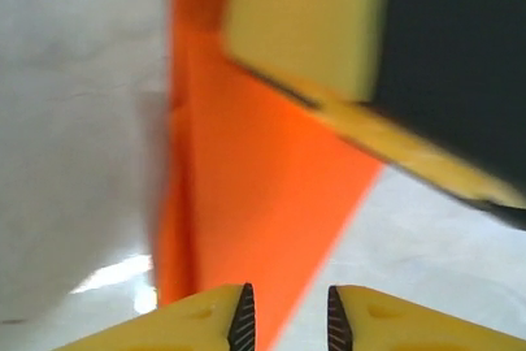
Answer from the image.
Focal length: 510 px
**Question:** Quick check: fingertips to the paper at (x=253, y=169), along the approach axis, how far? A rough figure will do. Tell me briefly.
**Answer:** 38 millimeters along the approach axis.

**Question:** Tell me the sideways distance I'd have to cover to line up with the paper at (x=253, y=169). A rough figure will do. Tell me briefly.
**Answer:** I'd say 9 millimeters left.

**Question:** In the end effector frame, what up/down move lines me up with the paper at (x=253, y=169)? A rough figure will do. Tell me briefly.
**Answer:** Just 7 millimeters up.

